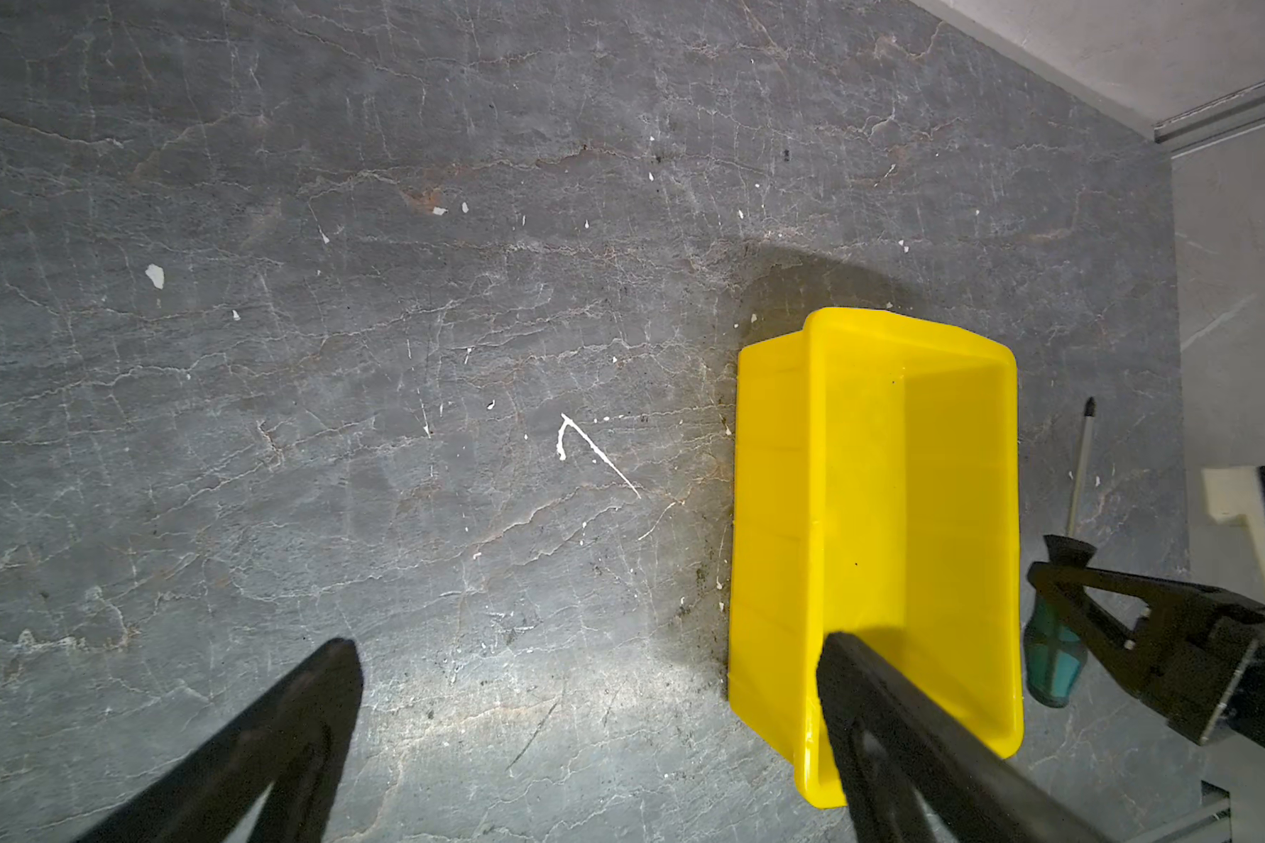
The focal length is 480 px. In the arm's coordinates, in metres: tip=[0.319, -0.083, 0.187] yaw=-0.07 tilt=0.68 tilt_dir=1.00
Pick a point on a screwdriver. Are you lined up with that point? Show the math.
Screwdriver: at (1052, 656)
Where the gripper would land if lowered vertically: (473, 540)
Gap right in the picture ≈ 0.385 m
Gap up in the picture ≈ -0.087 m
Picture right, in the arm's axes = (cos(yaw), sin(yaw)) = (cos(-0.07), sin(-0.07)) = (0.998, -0.070)
Picture up, in the arm's axes = (-sin(yaw), cos(yaw)) = (0.070, 0.998)
Move = gap right × picture right + gap up × picture up = 0.385 × (0.998, -0.070) + (-0.087) × (0.070, 0.998) = (0.378, -0.114) m
New position = tip + move = (0.319, -0.083) + (0.378, -0.114) = (0.697, -0.197) m
Length of the move = √(0.378² + (-0.114)²) = 0.395 m
Lined up (within 0.02 m)? 0.395 ≥ 0.02, so no
